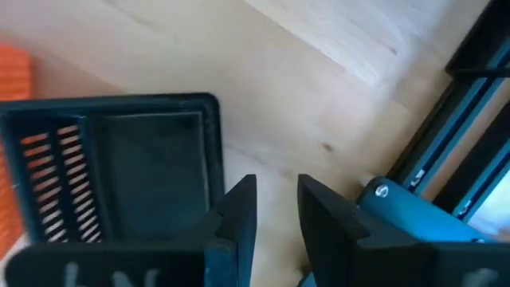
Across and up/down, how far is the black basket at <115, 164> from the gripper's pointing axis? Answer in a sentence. It's 0.114 metres to the left and 0.027 metres down in the gripper's frame.
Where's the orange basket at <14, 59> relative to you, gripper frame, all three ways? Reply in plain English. Should be 0.158 metres to the left, 0.048 metres up and 0.070 metres forward.
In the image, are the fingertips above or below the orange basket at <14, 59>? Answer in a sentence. The fingertips appear below the orange basket at <14, 59> in the image.
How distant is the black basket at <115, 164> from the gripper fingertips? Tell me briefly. roughly 0.142 metres
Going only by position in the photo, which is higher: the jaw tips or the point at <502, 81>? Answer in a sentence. In the photo, the point at <502, 81> appears higher than the jaw tips.
